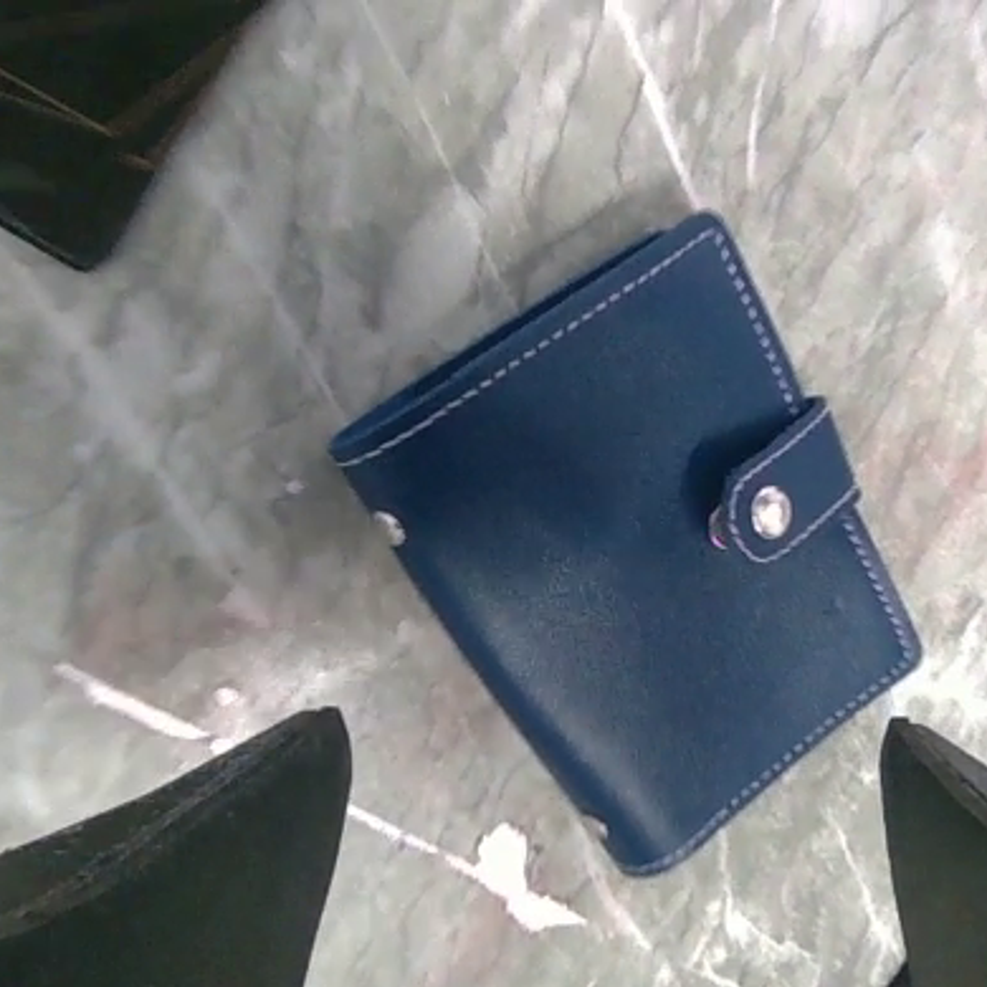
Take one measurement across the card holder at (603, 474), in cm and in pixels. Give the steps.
Physical size ≈ 8.1 cm
Edge pixels: (477, 666), (838, 432)
Size in pixels = √((838 − 477)² + (666 − 432)²) = 430 px
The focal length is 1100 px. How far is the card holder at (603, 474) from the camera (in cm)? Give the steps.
Depth = focal length × physical size / size in pixels = 1100 × 8.1 / 430 = 20.7 cm
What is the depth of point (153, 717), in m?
0.176
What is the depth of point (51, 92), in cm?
14.3
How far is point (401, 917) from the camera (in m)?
0.210
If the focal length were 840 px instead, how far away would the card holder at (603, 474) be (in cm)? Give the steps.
Depth = focal length × physical size / size in pixels = 840 × 8.1 / 430 = 15.8 cm
